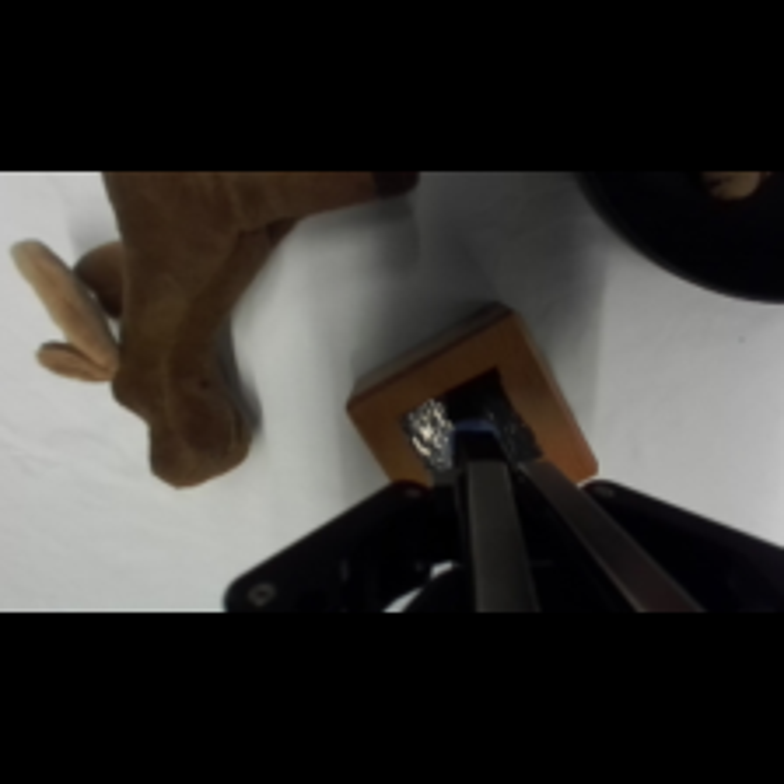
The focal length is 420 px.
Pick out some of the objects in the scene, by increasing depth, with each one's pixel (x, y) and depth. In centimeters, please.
brown moose plush toy: [145, 313]; 17.7 cm
black bowl: [736, 250]; 18.3 cm
brown wooden box: [498, 341]; 18.4 cm

